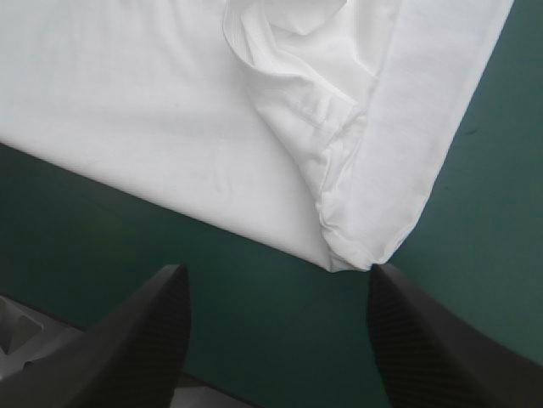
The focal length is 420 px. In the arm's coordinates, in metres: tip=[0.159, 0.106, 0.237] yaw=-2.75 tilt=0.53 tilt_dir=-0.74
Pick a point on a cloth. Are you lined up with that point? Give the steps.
Cloth: pixel (123, 93)
Where the gripper would land: (328, 262)
Offset right in the image ~ -0.150 m
Offset up in the image ~ 0.118 m
Image right, in the arm's axes = (cos(yaw), sin(yaw)) = (cos(-2.75), sin(-2.75)) = (-0.924, -0.382)
Image up, in the arm's axes = (-sin(yaw), cos(yaw)) = (0.382, -0.924)
Move = offset right * image right + offset up * image up = -0.150 * (-0.924, -0.382) + 0.118 * (0.382, -0.924) = (0.184, -0.052) m
Goal = tip + move = (0.159, 0.106) + (0.184, -0.052) = (0.343, 0.054) m
Distance to move = sqrt(0.184**2 + (-0.052)**2) = 0.191 m
Lined up (within 0.02 m)? 0.191 >= 0.02, so no
